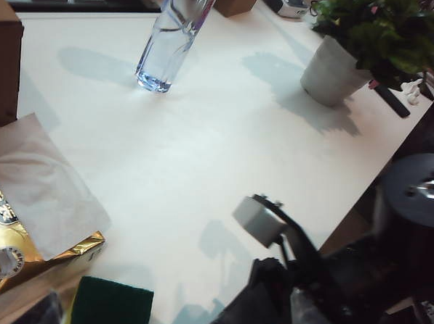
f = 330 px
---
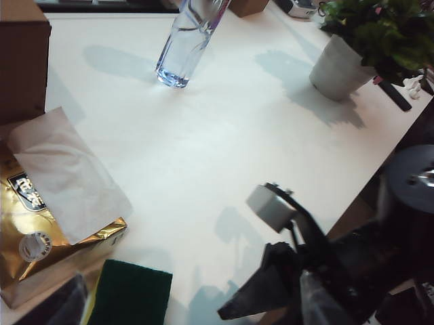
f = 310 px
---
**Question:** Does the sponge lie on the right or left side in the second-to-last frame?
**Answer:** left

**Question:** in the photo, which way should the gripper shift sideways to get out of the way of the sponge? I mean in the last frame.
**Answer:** right

